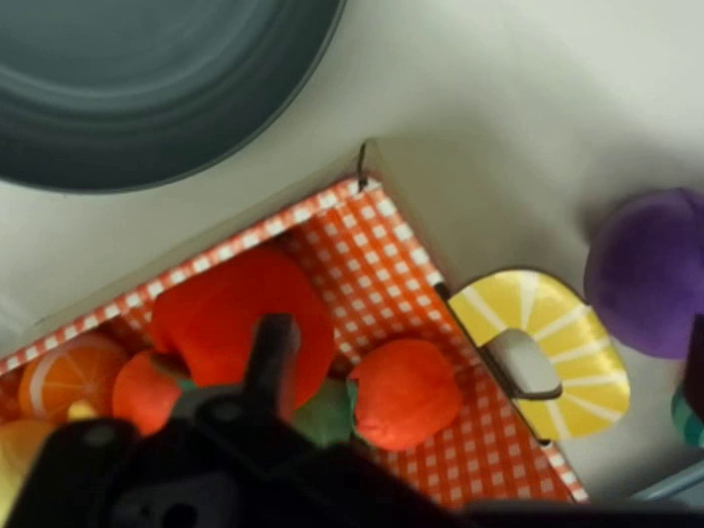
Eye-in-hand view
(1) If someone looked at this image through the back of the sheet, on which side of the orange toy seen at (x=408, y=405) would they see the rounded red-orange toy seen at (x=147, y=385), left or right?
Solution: right
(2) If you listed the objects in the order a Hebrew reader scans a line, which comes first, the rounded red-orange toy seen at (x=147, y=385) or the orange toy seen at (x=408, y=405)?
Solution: the orange toy
